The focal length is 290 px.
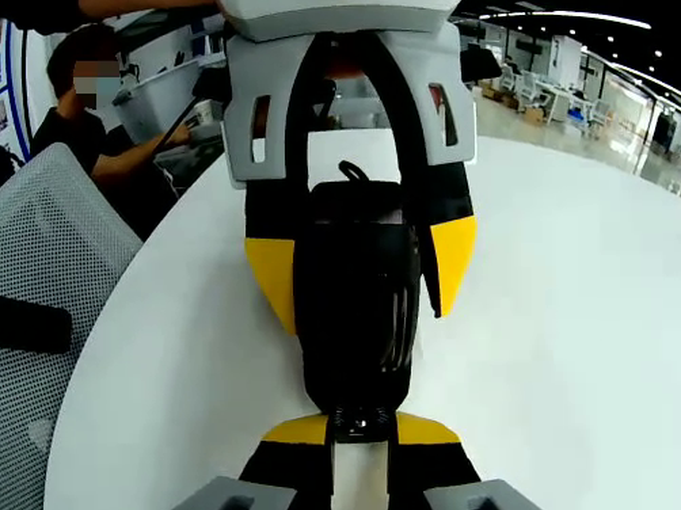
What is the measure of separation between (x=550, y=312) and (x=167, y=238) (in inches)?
13.78

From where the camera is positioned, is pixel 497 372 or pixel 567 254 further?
pixel 567 254

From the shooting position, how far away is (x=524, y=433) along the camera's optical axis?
0.352 ft

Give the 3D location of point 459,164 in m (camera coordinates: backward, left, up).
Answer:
(-0.113, -0.051, 0.040)

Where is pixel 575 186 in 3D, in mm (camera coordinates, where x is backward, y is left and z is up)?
(-294, -325, 103)

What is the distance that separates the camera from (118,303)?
0.653 ft

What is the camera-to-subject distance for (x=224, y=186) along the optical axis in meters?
0.332

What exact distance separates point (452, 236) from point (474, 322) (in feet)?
0.249

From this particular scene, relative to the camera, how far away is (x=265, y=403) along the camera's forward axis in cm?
13.8

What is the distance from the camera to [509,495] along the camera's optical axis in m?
0.041

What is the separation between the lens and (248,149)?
110mm

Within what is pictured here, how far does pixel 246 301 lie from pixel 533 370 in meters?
0.194

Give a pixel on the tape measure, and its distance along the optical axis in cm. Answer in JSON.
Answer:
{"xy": [358, 300], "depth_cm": 10.2}

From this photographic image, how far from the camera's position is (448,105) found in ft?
0.335

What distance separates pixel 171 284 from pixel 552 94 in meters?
4.689

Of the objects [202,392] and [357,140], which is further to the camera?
[357,140]

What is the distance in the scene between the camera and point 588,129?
9.322 feet

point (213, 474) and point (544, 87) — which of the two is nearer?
point (213, 474)
